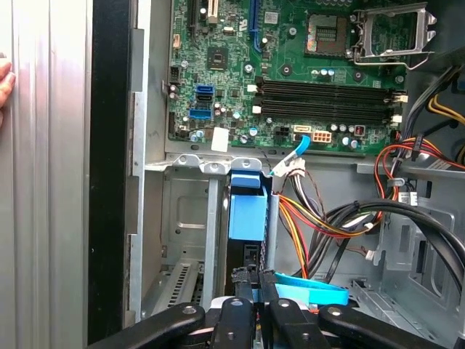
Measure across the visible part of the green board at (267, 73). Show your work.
True size ≈ 23.4 cm
Edges: (179, 73), (405, 73)
Size in pixels = 405 - 179 = 226 px
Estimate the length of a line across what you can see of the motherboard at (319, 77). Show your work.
True size ≈ 24.3 cm
Edges: (168, 77), (404, 77)
Size in pixels = 404 - 168 = 236 px
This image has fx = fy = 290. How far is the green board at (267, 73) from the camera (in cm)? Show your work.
Depth = focal length · true size / size in pixels = 290 · 23.4 / 226 = 30.0 cm
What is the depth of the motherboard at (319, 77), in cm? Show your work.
Depth = focal length · true size / size in pixels = 290 · 24.3 / 236 = 29.9 cm
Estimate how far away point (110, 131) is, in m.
0.146
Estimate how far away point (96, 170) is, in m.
0.147
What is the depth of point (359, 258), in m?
0.329
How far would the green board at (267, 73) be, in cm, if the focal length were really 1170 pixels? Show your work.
Depth = focal length · true size / size in pixels = 1170 · 23.4 / 226 = 121.1 cm
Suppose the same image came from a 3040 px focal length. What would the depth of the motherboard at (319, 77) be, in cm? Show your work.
Depth = focal length · true size / size in pixels = 3040 · 24.3 / 236 = 313.0 cm
